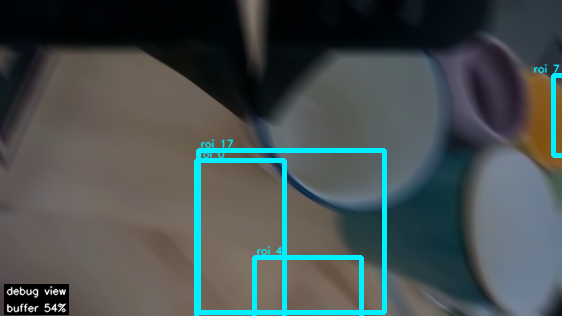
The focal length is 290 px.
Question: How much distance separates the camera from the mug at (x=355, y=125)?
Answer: 0.156m.

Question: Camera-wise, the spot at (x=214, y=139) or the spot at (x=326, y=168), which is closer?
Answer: The spot at (x=326, y=168).

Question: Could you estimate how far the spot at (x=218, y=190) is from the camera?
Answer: 0.202m.

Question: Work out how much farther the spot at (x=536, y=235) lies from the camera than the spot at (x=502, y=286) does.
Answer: 0.022m.

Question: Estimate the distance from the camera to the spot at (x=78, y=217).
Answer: 0.282m.

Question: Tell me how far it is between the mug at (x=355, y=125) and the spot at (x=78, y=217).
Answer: 0.284m.

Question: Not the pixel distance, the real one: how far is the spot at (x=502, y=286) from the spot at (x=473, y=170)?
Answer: 0.057m.

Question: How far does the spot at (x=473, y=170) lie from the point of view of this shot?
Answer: 0.151m.

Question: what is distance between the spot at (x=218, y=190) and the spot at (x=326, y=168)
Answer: 0.084m.

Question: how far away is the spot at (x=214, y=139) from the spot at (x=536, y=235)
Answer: 0.204m.

